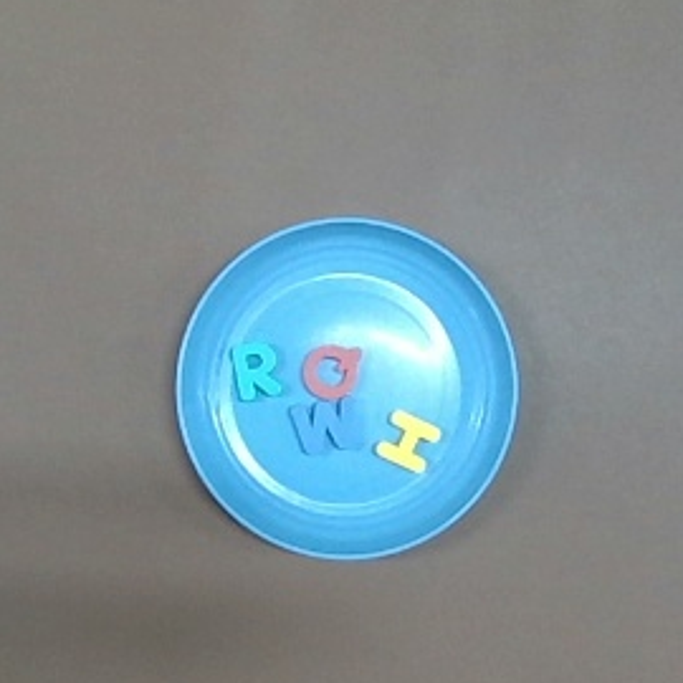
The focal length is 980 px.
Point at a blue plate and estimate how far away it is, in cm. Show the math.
Location: (350, 393)
Opposite edges: (178, 388), (517, 388)
Size in pixels = 517 − 178 = 339 px
Actual size ≈ 19.6 cm
Distance = focal length × actual size ÷ size in pixels = 980 × 19.6 ÷ 339 = 56.7 cm
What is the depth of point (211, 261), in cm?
58.6
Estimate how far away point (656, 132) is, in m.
0.578
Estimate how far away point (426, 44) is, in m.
0.577
